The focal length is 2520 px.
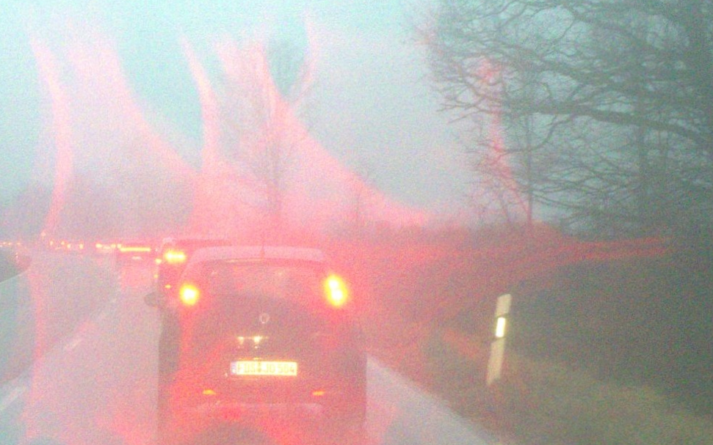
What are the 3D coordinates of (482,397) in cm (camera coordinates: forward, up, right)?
(2439, -169, 122)

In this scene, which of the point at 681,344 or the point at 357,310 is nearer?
the point at 357,310

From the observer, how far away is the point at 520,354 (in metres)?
24.7

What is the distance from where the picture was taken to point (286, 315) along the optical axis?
18903 millimetres

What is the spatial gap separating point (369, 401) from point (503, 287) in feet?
19.5

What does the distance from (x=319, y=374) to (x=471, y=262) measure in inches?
239

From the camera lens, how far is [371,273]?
1899 cm

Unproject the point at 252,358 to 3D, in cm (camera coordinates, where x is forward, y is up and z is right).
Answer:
(1889, -101, -78)

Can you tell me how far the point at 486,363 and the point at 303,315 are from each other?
6022mm

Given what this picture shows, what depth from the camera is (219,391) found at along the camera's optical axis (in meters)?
18.9

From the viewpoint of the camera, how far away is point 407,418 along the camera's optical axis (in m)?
18.9

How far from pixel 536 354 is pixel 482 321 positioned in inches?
24.8

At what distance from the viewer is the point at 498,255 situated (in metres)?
24.6

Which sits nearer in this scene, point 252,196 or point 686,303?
point 252,196

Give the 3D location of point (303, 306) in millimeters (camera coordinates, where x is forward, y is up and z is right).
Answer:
(18939, -634, -398)

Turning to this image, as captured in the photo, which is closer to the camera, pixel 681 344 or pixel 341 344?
pixel 341 344

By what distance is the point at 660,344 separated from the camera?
46698mm

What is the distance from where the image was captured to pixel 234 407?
745 inches

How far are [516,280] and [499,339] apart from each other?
0.60 metres

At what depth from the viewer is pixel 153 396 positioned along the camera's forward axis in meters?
18.7

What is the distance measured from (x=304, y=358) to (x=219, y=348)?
2.12ft
